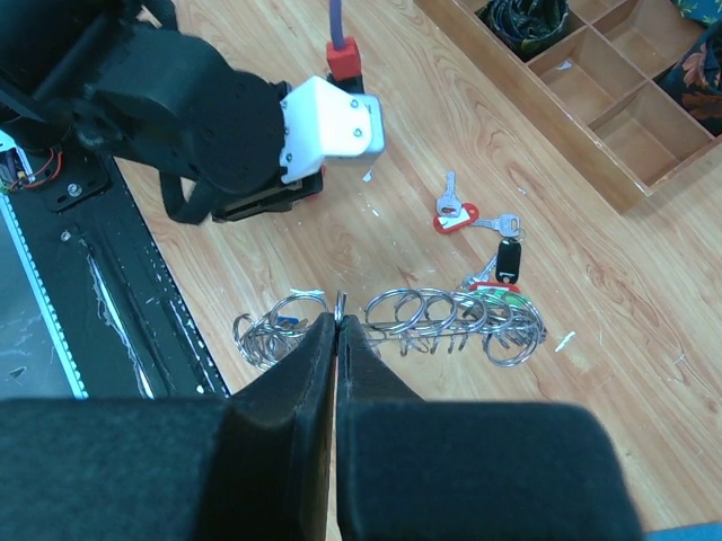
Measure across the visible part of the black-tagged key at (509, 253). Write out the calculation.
True size ≈ 4.5 cm
Endpoints: (506, 283), (511, 238)
Size in pixels = √((511 - 506)² + (283 - 238)²) = 45 px
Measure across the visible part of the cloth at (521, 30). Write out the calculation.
True size ≈ 7.3 cm
Endpoints: (491, 30), (568, 30)
Size in pixels = 568 - 491 = 77 px
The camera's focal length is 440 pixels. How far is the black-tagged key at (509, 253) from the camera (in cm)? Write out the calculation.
Distance = focal length × true size / size in pixels = 440 × 4.5 / 45 = 44.0 cm
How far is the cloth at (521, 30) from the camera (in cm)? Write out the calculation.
Distance = focal length × true size / size in pixels = 440 × 7.3 / 77 = 41.7 cm
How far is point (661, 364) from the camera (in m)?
0.400
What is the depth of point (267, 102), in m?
0.214
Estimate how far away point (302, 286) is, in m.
0.436
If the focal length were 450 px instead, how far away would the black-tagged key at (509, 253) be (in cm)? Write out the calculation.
Distance = focal length × true size / size in pixels = 450 × 4.5 / 45 = 45.0 cm
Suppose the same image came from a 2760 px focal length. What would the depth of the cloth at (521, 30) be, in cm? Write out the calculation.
Distance = focal length × true size / size in pixels = 2760 × 7.3 / 77 = 261.7 cm
